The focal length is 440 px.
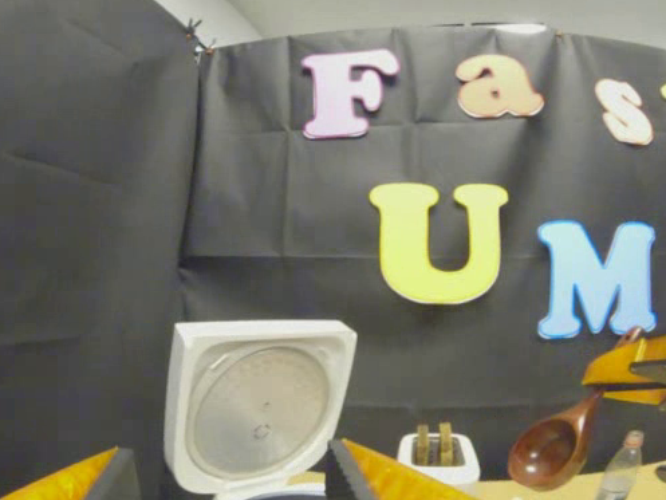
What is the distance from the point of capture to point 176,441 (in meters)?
0.424

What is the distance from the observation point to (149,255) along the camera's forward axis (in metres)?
1.029

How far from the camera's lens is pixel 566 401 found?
2.944 feet

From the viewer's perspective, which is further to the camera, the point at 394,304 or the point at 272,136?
the point at 272,136

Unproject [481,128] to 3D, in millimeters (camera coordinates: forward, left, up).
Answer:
(1092, -423, 373)

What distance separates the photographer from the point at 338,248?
108.9 centimetres

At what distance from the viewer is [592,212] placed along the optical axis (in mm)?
972

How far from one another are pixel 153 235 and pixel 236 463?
75.7 cm

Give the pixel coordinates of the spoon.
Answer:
(551, 448)

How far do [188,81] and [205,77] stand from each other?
9.3 cm

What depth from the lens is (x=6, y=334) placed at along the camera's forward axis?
607 mm

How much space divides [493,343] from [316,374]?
59.6cm

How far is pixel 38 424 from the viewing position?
639 millimetres

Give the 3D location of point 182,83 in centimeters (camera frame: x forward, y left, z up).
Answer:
(123.6, 45.8, 62.4)

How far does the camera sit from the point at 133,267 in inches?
38.18

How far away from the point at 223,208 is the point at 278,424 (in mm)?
810

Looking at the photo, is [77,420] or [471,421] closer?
[77,420]
